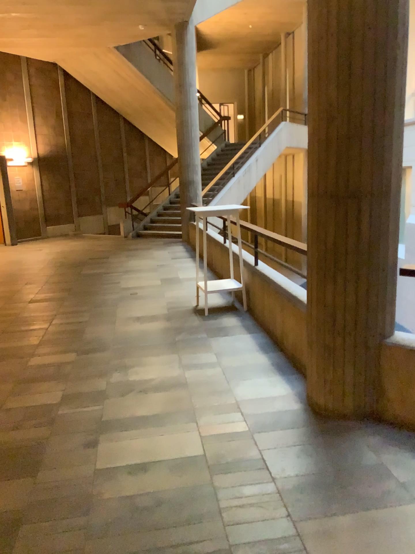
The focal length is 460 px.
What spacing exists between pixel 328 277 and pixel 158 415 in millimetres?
1407

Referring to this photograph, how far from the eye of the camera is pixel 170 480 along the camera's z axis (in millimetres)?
2324

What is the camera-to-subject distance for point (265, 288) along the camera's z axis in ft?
14.5

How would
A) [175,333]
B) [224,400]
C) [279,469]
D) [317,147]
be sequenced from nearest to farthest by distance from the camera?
[279,469] → [317,147] → [224,400] → [175,333]

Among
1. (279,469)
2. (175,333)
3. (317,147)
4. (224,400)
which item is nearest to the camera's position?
(279,469)

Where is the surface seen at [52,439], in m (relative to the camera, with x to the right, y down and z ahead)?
(-0.93, 1.01, 2.74)

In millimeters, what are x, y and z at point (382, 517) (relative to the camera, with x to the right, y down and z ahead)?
(784, 1096, 2037)

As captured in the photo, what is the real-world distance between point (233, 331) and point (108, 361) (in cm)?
130

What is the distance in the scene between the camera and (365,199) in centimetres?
257

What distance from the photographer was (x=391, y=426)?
9.04 feet

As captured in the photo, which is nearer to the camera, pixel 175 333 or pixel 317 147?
pixel 317 147

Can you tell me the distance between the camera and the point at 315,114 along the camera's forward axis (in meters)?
2.62

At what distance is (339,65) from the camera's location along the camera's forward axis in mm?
2479

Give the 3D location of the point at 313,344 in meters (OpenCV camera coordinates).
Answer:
(0.69, 0.47, 2.95)

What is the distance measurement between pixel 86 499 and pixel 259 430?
1.06m

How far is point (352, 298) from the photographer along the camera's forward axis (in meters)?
2.69

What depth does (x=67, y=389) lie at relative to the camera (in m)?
3.39

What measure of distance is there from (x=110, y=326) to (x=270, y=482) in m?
2.85

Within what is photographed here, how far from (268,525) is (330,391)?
1059mm

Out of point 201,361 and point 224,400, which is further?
point 201,361

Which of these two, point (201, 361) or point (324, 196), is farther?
point (201, 361)

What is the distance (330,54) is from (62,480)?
2678 mm

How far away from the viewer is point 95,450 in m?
2.61
